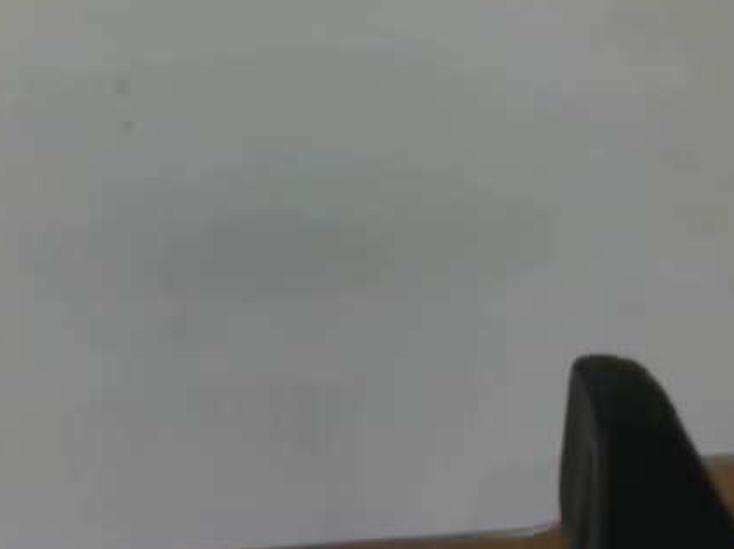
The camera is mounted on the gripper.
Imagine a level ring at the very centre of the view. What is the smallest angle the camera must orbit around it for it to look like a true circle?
~21°
